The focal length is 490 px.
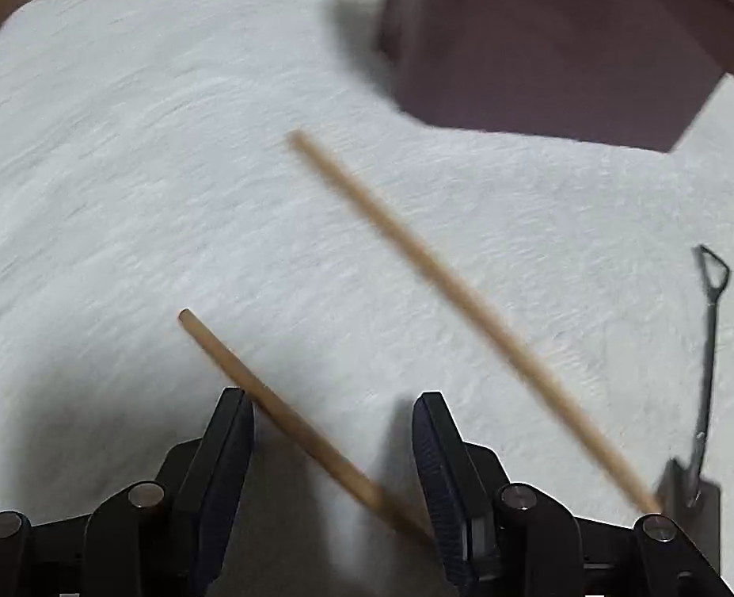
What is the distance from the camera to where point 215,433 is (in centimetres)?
9.6

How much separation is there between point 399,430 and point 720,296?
167 millimetres

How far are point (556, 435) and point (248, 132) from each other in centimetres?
15.2

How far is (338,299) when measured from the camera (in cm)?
14.6

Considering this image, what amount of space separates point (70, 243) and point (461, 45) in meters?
0.156

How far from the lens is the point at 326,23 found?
0.757 ft

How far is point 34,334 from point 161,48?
0.504 feet

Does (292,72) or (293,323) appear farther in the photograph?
(292,72)

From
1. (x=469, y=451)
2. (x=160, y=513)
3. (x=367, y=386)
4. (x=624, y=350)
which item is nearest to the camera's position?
(x=160, y=513)

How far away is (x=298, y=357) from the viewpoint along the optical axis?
134 mm

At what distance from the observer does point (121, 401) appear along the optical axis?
0.382 feet

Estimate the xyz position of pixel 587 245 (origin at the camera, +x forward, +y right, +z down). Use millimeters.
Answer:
(179, 88, -20)

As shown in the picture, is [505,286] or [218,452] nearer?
[218,452]

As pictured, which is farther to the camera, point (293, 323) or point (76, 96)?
point (76, 96)

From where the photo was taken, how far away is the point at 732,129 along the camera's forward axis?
27.7 centimetres

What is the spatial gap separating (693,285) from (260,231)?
0.601 feet

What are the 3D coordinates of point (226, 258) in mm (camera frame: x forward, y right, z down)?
(146, -43, -12)

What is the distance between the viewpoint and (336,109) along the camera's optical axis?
192 mm

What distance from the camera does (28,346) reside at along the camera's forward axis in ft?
0.382

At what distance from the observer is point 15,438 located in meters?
0.103

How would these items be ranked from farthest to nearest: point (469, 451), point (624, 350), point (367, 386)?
point (624, 350) > point (367, 386) > point (469, 451)

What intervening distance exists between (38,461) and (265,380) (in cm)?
6.8

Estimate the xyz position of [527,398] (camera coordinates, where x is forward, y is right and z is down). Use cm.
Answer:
(14.0, 4.9, 3.0)
